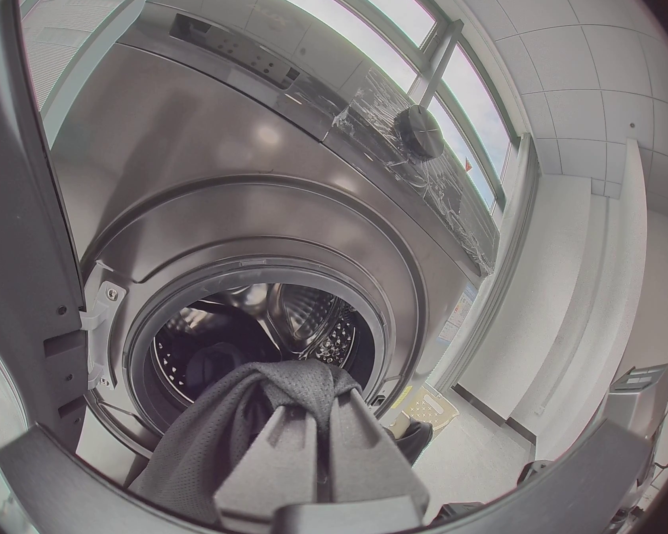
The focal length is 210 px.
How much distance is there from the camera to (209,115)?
0.109 meters

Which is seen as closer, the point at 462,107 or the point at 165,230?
the point at 165,230

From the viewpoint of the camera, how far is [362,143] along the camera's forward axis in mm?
162

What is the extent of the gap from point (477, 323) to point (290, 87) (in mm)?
2154

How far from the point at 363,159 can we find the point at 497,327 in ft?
8.019

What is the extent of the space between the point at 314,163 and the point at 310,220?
4.9 cm

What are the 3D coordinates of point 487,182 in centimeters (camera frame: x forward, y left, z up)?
(161.3, -146.6, 78.2)

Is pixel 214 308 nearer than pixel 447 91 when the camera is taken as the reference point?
Yes

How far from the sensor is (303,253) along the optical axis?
0.183m

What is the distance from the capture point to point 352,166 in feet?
0.548

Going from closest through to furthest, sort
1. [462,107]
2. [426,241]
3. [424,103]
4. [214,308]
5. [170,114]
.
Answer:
[170,114]
[426,241]
[214,308]
[424,103]
[462,107]

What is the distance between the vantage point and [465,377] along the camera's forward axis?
6.052ft

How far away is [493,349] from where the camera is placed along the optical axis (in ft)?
5.711

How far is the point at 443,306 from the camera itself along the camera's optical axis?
29.2 centimetres

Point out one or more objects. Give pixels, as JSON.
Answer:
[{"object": "garment", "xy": [239, 427]}]

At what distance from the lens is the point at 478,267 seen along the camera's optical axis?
0.310 metres

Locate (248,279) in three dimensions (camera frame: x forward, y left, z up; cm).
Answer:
(16.2, 7.1, -1.1)

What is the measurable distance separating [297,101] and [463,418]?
2.201 m
